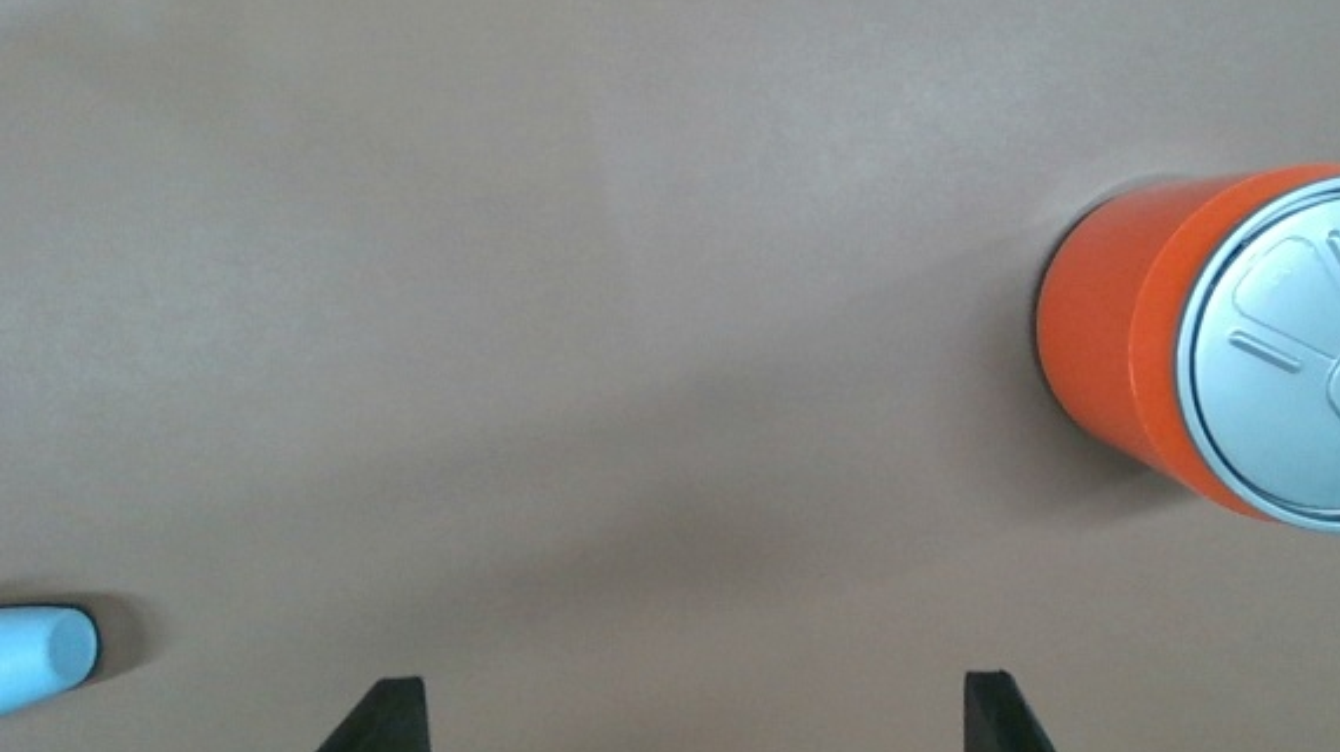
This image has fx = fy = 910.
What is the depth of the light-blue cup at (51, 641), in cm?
61.0
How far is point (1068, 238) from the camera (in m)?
0.599
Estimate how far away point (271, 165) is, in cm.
60.6
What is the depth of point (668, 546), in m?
0.638
